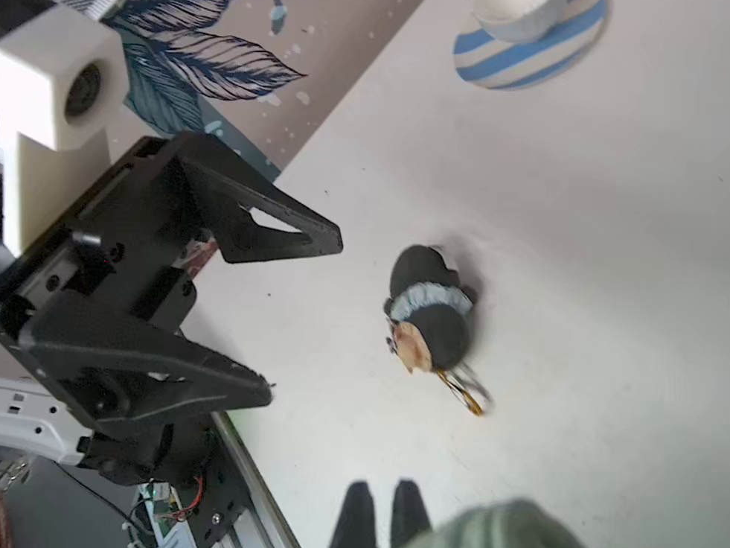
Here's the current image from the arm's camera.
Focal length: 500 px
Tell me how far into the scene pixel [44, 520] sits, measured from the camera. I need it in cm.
~72.1 cm

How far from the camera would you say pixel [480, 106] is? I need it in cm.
~63.0 cm

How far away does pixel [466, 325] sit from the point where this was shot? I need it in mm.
~492 mm

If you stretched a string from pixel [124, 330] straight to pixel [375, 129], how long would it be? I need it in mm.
~593 mm

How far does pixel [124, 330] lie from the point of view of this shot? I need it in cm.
~17.6 cm

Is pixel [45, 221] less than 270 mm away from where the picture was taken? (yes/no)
yes

